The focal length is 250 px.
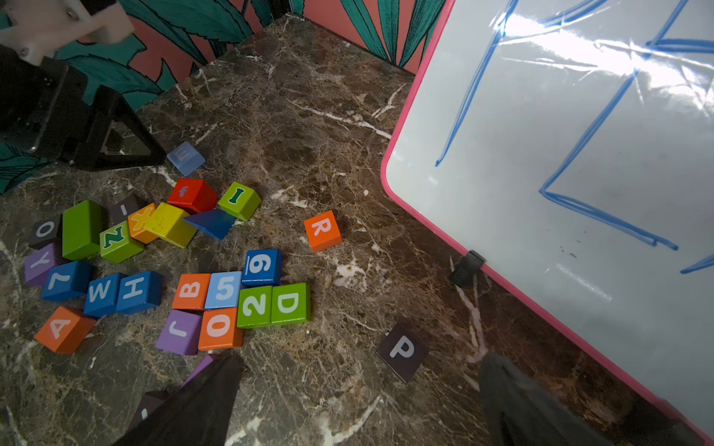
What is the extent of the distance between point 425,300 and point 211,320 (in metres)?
0.184

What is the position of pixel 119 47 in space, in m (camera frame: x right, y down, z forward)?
(-0.351, -0.255, 0.376)

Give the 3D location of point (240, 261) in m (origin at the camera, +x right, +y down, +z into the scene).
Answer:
(-0.112, 0.030, 0.250)

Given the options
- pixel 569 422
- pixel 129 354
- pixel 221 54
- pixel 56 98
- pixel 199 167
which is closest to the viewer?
pixel 569 422

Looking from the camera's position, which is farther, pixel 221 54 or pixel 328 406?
pixel 221 54

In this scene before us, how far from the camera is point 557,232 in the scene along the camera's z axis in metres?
0.164

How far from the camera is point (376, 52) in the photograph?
40.7 centimetres

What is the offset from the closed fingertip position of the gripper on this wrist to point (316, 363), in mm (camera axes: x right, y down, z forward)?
(-31, 52, 110)

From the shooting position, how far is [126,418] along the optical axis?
0.201m

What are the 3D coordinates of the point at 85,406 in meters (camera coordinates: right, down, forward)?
(-0.223, 0.138, 0.208)

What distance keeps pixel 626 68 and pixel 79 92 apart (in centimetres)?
34.8

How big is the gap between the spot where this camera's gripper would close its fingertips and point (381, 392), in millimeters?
120

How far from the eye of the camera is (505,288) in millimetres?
195

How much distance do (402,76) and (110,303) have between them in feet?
1.337

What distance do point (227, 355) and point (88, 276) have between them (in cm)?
17.8

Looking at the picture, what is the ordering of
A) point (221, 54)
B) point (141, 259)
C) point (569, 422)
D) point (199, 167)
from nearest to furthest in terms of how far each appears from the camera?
point (569, 422), point (141, 259), point (199, 167), point (221, 54)

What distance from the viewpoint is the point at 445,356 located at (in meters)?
0.199

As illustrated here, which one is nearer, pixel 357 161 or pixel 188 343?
pixel 188 343

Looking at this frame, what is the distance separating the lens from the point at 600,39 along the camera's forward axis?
0.130m

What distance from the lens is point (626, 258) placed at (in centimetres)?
14.7

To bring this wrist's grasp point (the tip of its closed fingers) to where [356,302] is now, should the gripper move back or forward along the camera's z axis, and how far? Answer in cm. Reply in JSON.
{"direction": "forward", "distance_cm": 12.8}

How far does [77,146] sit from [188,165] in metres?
0.109

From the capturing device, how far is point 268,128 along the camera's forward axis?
12.93 inches

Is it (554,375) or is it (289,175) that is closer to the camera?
(554,375)

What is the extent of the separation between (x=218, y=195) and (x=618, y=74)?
0.336m

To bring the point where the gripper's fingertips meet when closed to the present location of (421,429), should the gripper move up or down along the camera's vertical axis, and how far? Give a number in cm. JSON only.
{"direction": "down", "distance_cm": 8.4}

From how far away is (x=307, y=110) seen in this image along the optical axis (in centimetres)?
33.6
